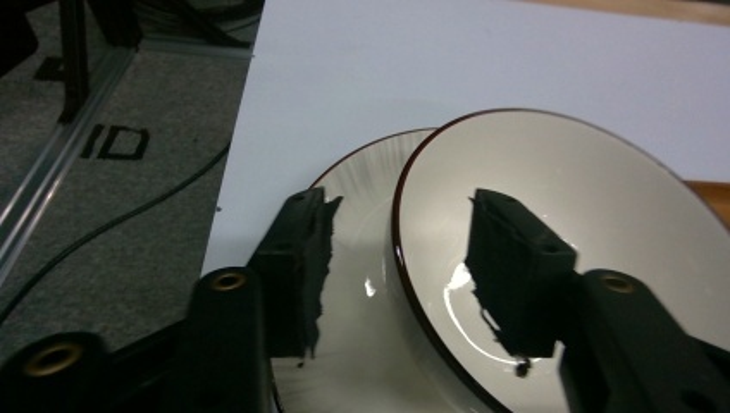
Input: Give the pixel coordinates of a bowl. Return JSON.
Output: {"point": [587, 250]}
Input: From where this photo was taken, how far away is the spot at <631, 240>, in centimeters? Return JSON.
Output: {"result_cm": 15.0}
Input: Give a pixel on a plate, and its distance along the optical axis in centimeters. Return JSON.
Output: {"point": [362, 197], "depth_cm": 17.8}
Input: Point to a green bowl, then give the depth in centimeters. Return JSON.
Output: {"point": null, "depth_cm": null}
